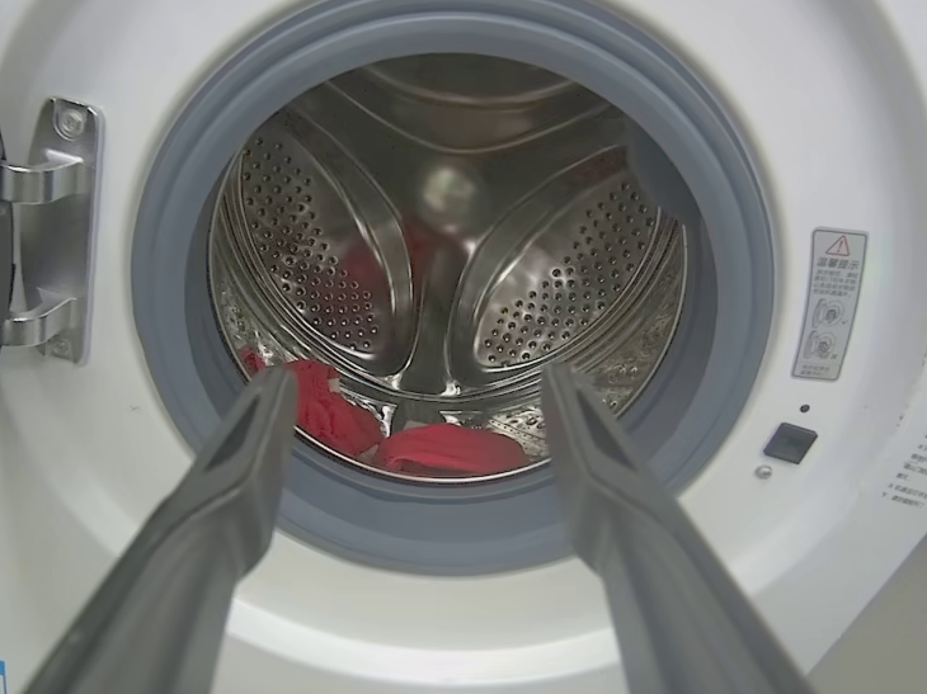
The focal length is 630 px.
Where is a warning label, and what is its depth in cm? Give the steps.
Position in the image: (828, 302)
Endpoints: (819, 380), (841, 230)
Size in the image = √((841 - 819)² + (380 - 230)²) = 152 px
Physical size ≈ 8.1 cm
Depth = focal length × physical size / size in the image = 630 × 8.1 / 152 = 33.6 cm
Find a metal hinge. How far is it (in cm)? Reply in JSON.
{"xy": [61, 230], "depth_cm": 31.7}
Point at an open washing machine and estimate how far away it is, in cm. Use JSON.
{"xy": [904, 149], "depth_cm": 27.4}
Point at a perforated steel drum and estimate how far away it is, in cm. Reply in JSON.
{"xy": [333, 249], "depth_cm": 72.3}
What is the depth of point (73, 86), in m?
0.29
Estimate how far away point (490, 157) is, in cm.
65.2
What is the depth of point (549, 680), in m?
0.42
